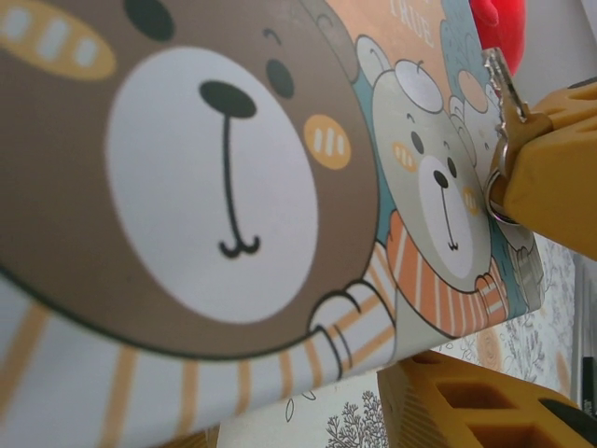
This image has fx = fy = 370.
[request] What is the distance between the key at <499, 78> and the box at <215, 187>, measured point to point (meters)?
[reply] 0.060
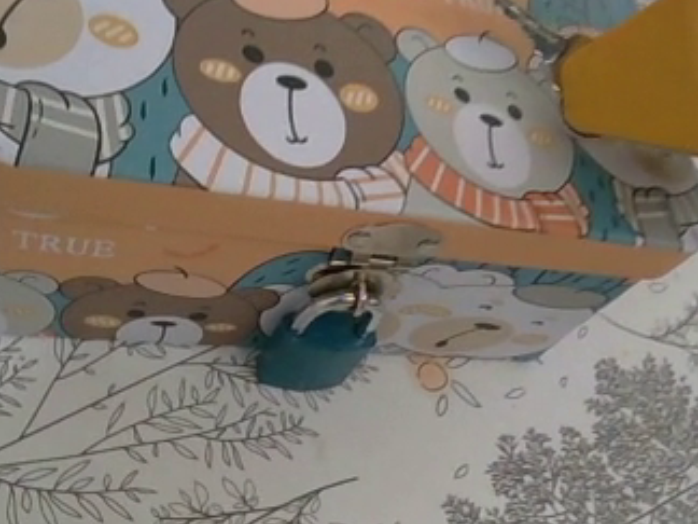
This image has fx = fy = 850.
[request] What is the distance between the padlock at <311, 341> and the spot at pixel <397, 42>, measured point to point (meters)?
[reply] 0.073
